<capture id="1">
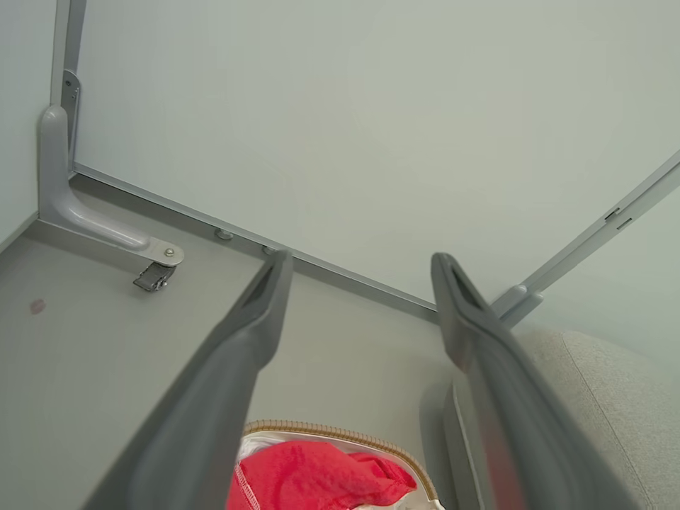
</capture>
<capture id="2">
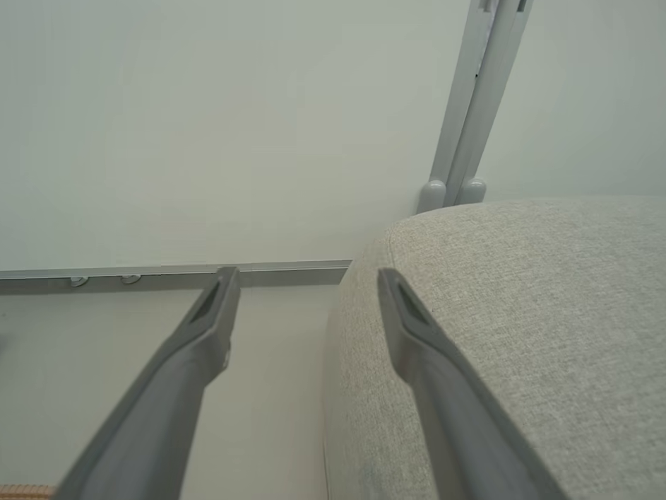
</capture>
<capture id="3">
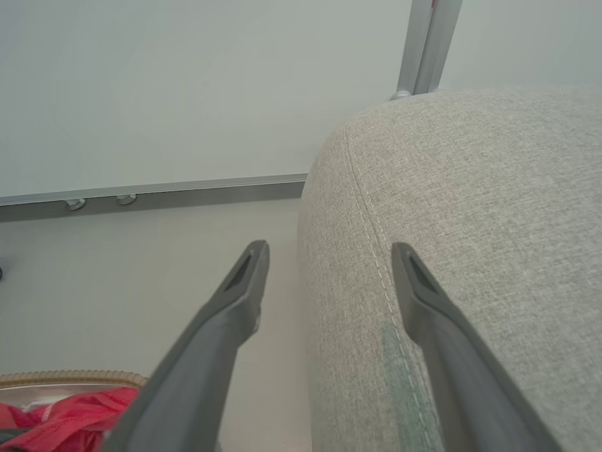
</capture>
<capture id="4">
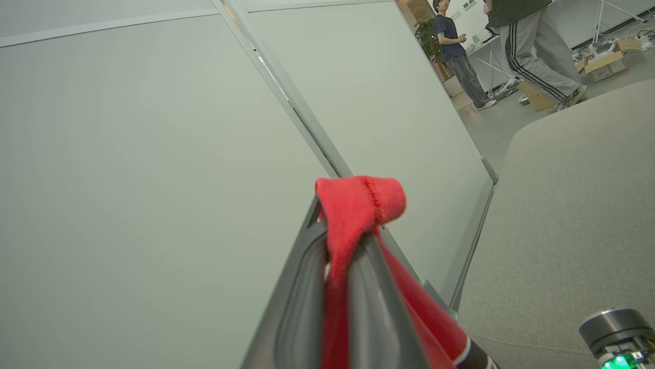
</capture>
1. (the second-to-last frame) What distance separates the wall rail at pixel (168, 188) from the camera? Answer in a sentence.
That's 24.3 inches.
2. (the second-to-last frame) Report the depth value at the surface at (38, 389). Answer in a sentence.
It's roughly 11.8 inches from the lens.
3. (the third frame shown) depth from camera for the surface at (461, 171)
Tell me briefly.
About 6.7 inches.
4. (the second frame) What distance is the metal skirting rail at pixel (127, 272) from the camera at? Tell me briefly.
23.6 inches, roughly.
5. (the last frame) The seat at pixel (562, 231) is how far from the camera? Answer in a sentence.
It's 20.1 inches away.
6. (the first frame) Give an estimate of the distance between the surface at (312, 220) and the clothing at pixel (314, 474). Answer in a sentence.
It comes to 17.1 inches.
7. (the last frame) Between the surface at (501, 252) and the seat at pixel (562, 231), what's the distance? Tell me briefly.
About 5.2 inches, straight-line.
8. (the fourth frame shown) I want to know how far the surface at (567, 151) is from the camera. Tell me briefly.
Roughly 28.7 inches from the viewpoint.
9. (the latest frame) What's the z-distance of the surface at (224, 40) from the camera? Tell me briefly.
Estimated at 23.3 inches.
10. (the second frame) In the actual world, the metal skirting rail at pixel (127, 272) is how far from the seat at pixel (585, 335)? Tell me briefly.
Close to 25.7 inches.
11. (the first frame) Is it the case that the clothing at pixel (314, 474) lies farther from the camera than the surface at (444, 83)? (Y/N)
N
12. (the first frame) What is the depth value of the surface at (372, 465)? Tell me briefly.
16.8 inches or so.
